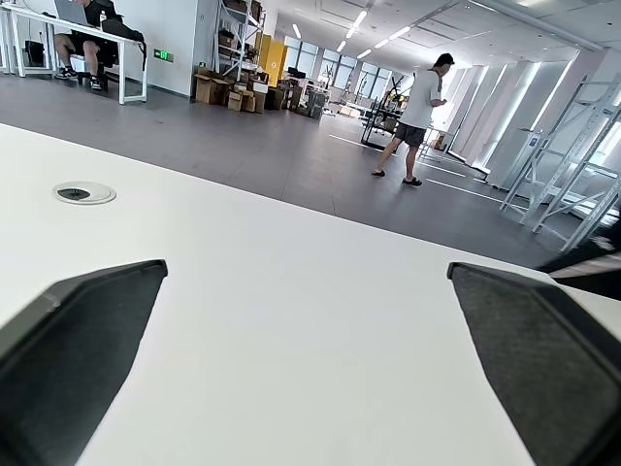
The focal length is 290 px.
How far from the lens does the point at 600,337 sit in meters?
0.052

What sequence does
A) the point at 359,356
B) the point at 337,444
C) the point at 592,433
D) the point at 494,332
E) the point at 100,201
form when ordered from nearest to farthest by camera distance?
the point at 592,433 < the point at 494,332 < the point at 337,444 < the point at 359,356 < the point at 100,201

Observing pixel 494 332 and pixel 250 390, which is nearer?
pixel 494 332

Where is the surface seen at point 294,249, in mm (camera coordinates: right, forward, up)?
(-20, 375, -1)

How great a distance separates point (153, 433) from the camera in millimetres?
166

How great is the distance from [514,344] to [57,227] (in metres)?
0.384

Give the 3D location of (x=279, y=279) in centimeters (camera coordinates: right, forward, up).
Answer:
(-3.3, 32.0, -3.2)

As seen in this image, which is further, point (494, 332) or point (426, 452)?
point (426, 452)

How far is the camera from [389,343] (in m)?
0.281

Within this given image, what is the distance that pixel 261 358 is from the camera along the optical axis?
9.00 inches

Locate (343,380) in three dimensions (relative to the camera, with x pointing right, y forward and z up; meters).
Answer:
(0.026, 0.233, -0.103)

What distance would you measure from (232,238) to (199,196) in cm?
11.2

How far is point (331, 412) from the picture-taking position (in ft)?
0.680

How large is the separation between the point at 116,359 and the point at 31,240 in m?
0.293

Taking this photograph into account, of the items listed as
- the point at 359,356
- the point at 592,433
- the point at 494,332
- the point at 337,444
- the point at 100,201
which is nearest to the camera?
the point at 592,433

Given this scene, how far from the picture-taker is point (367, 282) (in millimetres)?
356

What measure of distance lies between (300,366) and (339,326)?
6.4 centimetres

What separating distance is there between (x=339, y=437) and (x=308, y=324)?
0.098 m

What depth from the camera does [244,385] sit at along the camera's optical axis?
207 mm

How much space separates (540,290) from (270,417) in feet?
0.590

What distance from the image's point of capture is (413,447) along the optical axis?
0.662 ft

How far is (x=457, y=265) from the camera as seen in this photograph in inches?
3.84

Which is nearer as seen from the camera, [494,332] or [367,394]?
[494,332]
